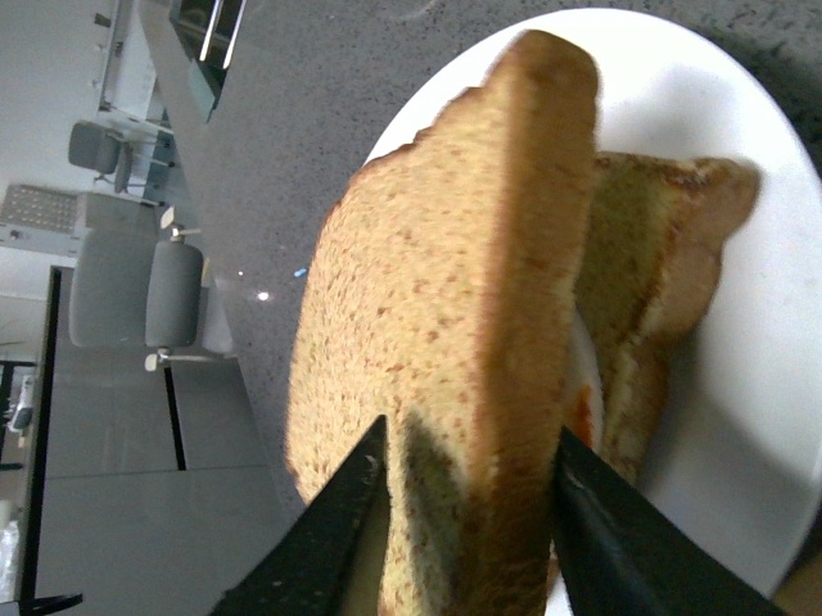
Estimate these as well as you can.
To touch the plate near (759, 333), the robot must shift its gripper sixty-two millimetres to the right, sixteen millimetres up and eleven millimetres forward.
